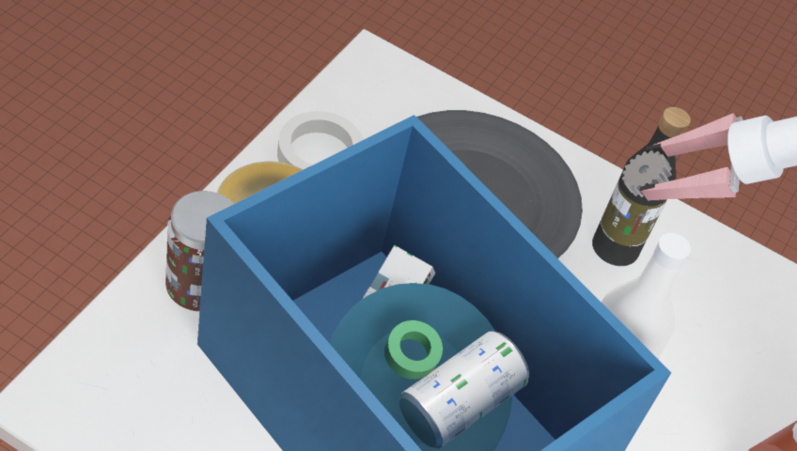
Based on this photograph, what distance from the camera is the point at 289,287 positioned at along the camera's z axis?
144.8 centimetres

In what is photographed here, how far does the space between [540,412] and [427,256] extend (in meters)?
0.210

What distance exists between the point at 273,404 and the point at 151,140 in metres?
1.530

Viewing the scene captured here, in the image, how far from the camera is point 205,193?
139.2 centimetres

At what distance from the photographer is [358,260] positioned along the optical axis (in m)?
1.515

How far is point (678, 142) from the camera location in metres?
1.387

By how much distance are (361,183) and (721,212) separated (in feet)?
5.508

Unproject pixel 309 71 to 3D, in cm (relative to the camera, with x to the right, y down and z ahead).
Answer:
(-19.9, -34.4, 295.8)

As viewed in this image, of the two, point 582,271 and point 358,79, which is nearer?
point 582,271

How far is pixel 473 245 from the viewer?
1379 millimetres

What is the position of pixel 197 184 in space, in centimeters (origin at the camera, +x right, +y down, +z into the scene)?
(-41.1, -8.4, 270.5)

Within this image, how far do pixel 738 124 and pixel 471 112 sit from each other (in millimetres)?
440

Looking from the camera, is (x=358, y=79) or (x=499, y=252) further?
(x=358, y=79)

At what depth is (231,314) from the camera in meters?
1.309

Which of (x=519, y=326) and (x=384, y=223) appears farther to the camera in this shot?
(x=384, y=223)

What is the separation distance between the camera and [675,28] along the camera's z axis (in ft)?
10.671

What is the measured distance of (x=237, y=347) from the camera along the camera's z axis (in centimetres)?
133.5
